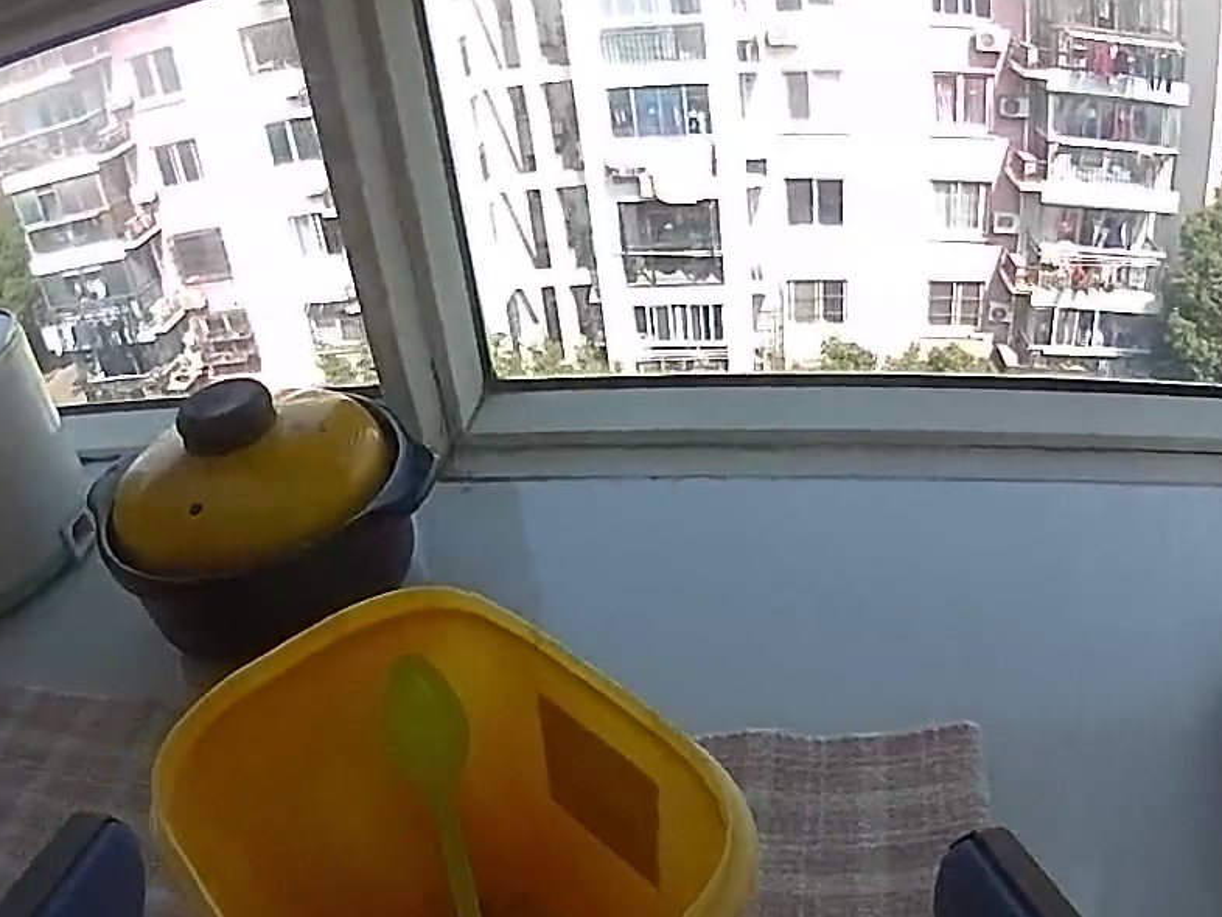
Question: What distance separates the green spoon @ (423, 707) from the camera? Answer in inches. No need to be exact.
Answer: 11 inches

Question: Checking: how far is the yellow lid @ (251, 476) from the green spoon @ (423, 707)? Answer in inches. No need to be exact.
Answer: 8 inches

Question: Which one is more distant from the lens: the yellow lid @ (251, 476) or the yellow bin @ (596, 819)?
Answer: The yellow lid

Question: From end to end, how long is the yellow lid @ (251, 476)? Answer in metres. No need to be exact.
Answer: 0.14 metres

